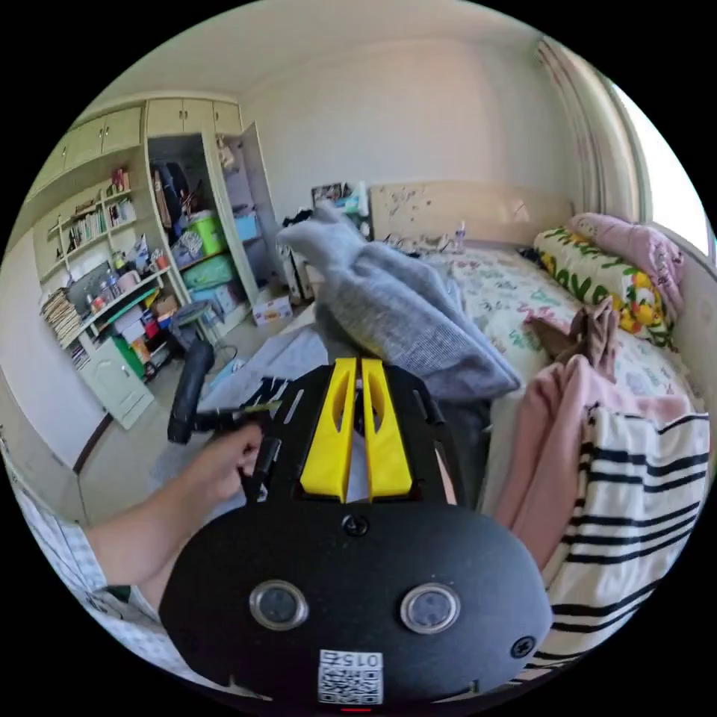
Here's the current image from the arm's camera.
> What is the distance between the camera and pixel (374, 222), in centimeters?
208.5 cm
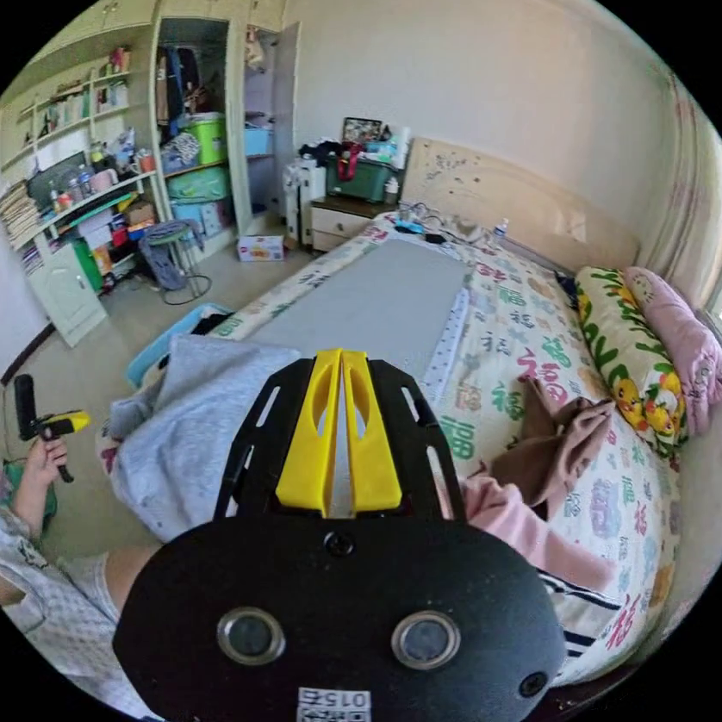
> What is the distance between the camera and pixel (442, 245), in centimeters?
155.3 cm
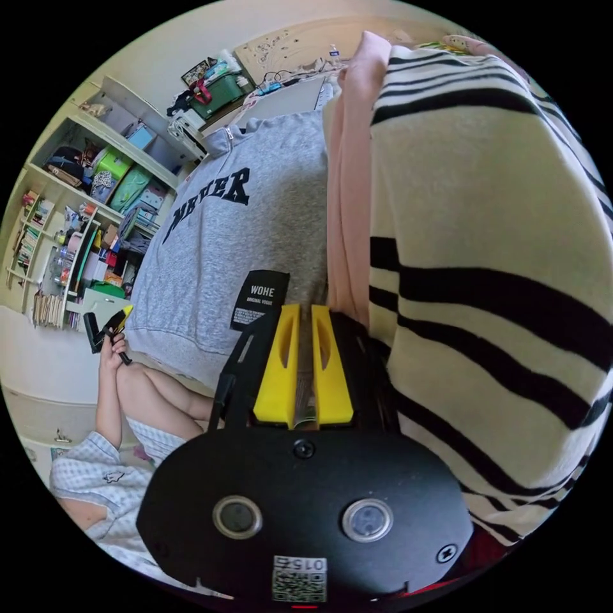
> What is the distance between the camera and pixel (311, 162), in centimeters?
27.2 cm
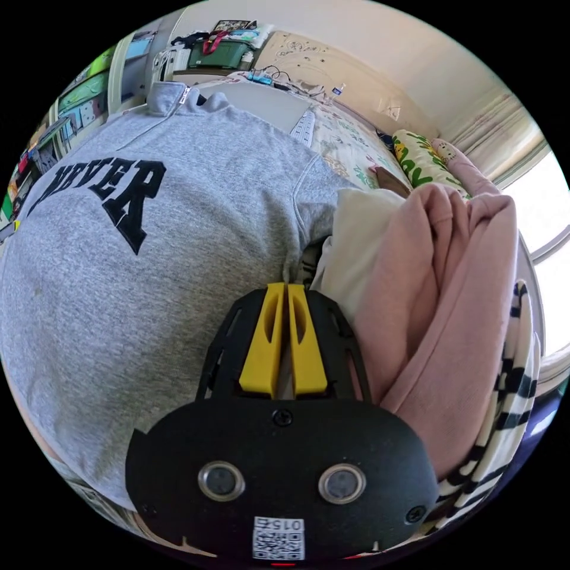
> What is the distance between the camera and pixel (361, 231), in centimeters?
12.7 cm
